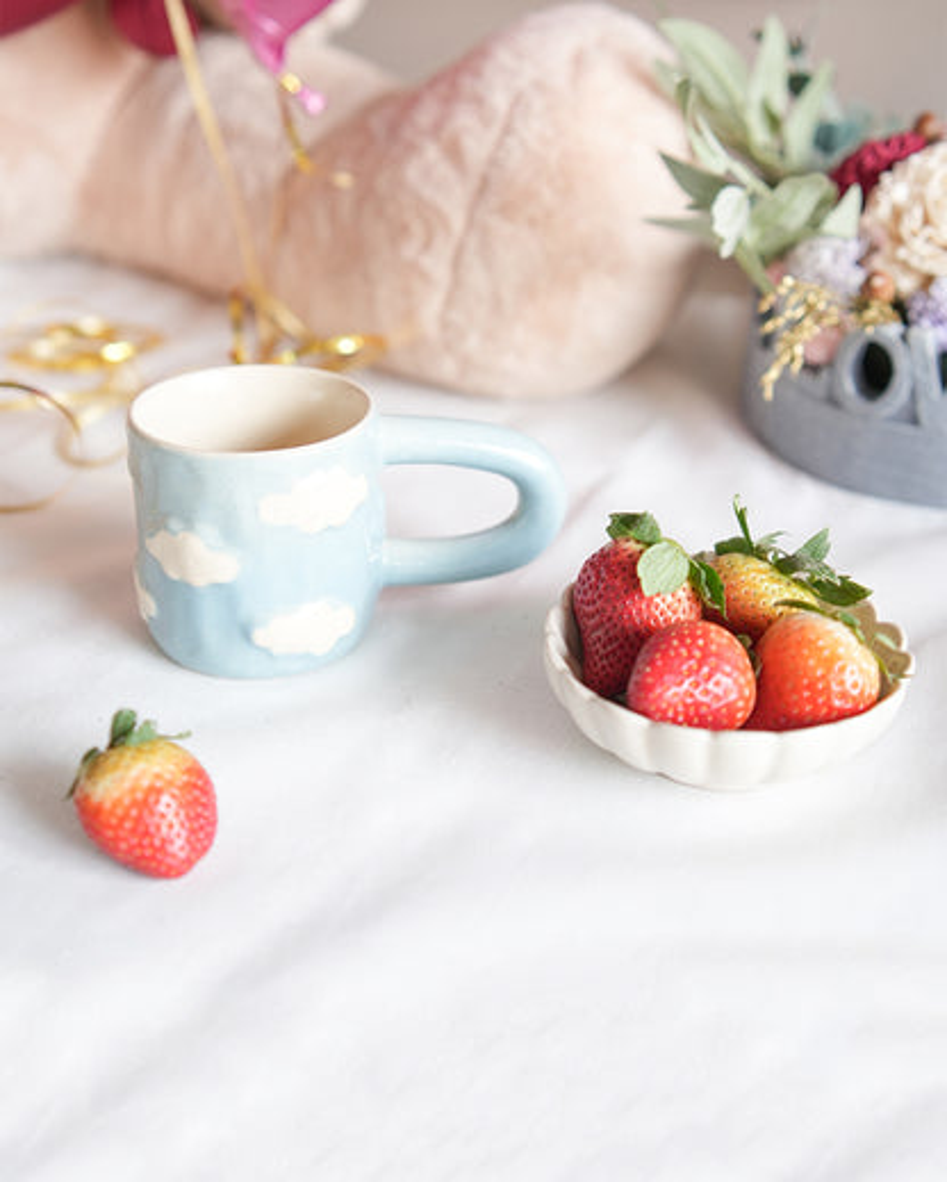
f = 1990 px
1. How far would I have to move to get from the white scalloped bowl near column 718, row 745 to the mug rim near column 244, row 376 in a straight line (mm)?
213
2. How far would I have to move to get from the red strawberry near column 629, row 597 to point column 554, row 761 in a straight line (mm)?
60
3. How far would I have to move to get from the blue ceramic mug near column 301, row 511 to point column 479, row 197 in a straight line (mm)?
276
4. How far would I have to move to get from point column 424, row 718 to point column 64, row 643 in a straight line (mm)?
133
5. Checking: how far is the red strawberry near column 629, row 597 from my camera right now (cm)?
61.1
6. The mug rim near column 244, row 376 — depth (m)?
0.680
